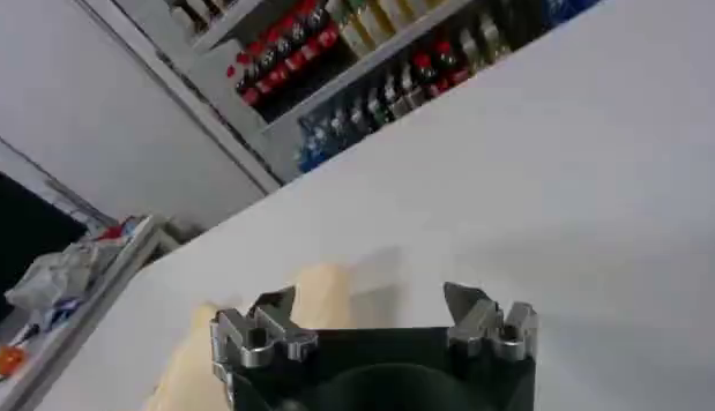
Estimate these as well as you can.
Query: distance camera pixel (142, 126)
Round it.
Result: Close to 221 centimeters.
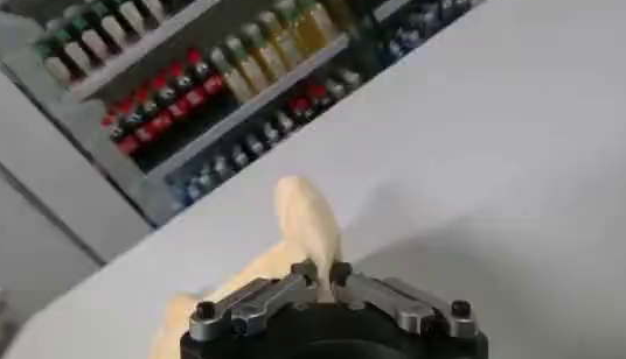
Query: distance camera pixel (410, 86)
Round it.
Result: Close to 53 centimeters.
